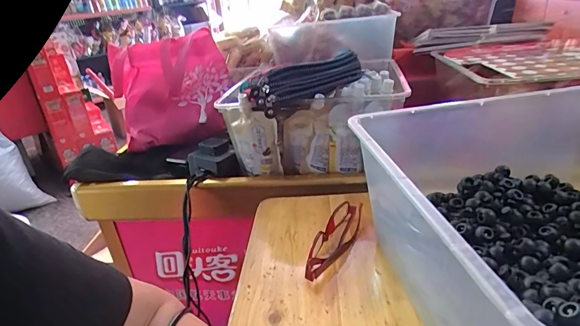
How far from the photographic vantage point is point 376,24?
28.91 inches

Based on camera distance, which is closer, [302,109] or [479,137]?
[479,137]

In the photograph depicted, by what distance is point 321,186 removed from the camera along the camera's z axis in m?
0.568

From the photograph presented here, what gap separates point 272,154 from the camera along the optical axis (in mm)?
599

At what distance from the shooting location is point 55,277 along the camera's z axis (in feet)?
0.763

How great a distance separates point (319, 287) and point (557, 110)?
1.055ft

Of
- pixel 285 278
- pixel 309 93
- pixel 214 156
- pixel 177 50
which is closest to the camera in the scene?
pixel 285 278

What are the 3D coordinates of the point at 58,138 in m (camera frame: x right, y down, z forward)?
(-1.241, -0.132, 1.997)

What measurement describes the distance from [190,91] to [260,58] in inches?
7.70

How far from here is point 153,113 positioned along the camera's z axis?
2.526ft

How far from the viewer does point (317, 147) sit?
1.912ft

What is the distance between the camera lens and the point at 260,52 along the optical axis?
2.861 ft

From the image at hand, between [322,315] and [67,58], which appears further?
[67,58]

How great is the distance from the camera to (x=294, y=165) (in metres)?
0.621

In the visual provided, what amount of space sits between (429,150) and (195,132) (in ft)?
1.592

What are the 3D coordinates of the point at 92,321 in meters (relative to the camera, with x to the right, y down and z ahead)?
(-0.128, 0.102, 0.241)

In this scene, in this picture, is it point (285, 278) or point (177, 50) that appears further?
point (177, 50)

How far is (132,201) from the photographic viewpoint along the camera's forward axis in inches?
25.85

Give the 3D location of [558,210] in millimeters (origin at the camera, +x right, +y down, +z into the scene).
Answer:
(262, 46, 364)

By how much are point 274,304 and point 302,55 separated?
56.6 cm

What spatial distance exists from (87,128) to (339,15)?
5.873ft

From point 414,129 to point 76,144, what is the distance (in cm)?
212.4

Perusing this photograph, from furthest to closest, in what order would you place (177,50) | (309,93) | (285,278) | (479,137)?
(177,50), (309,93), (479,137), (285,278)
